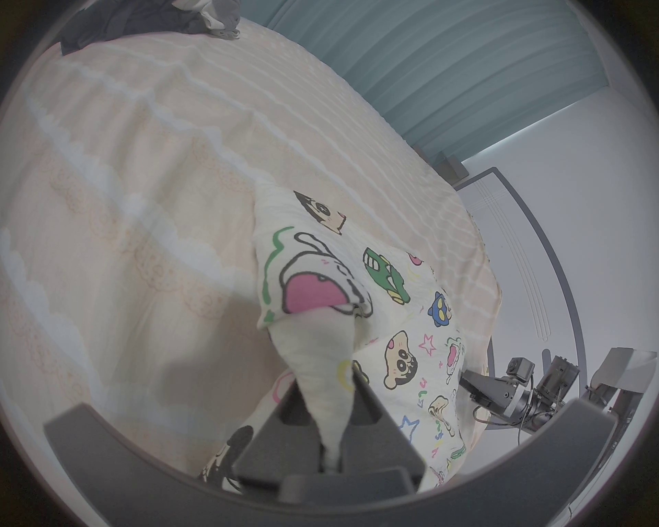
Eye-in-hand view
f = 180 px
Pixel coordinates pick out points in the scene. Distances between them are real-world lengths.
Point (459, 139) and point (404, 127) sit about 50 cm from each other.
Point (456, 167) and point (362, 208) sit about 150 cm from each other.
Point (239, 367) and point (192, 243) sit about 7 cm from each other.
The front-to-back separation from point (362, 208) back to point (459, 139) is 85 cm.
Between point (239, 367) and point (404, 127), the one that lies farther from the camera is point (404, 127).
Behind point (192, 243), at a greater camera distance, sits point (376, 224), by 14 cm.
